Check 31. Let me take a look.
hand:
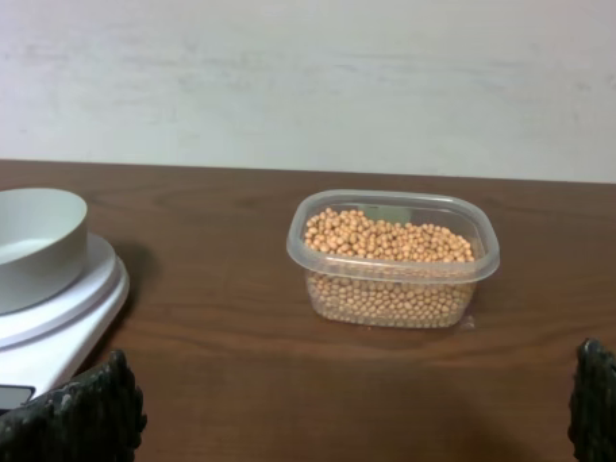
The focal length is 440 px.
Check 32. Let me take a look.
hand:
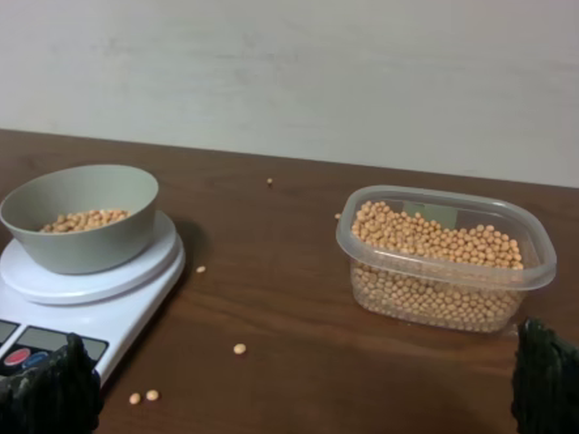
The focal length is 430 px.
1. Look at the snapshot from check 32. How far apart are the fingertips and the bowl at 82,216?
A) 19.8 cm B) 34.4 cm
B
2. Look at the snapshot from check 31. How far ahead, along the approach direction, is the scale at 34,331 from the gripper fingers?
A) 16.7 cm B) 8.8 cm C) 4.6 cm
A
